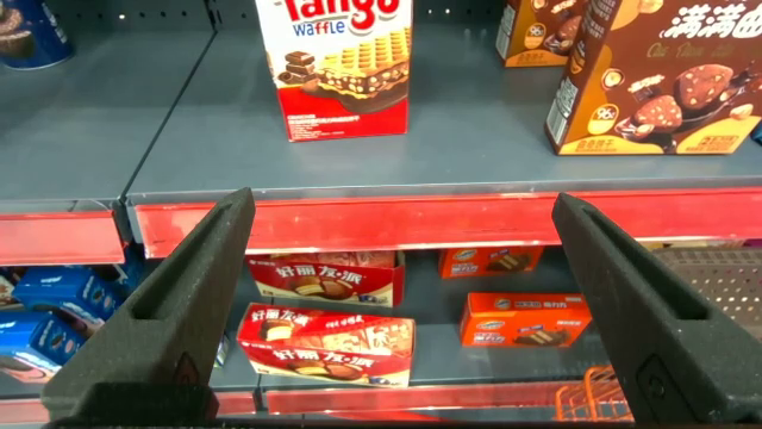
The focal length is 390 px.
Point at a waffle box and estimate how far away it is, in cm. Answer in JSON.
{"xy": [326, 346], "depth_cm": 50.1}
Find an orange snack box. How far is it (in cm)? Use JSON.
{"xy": [508, 319], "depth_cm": 55.8}
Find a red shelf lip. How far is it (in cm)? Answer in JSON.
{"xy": [49, 238], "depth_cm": 27.1}
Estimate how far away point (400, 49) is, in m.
0.264
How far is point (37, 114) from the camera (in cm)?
33.8
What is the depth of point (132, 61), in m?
0.400
